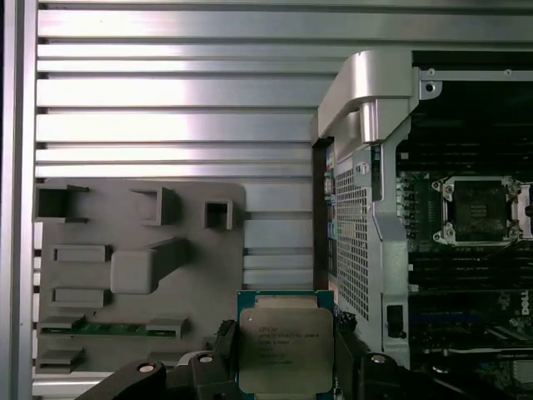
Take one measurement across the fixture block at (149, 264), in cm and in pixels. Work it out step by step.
Physical size ≈ 3.0 cm
Opposite edges: (146, 248), (155, 289)
Size in the image = sqrt((155 - 146)^2 + (289 - 248)^2) = 42 px
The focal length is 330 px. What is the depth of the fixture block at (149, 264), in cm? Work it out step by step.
Depth = focal length * physical size / size in the image = 330 * 3.0 / 42 = 23.6 cm
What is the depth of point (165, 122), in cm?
37.0
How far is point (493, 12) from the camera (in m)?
0.38
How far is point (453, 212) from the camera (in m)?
0.35
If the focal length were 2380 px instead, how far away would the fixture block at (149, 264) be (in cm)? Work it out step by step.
Depth = focal length * physical size / size in the image = 2380 * 3.0 / 42 = 170.0 cm
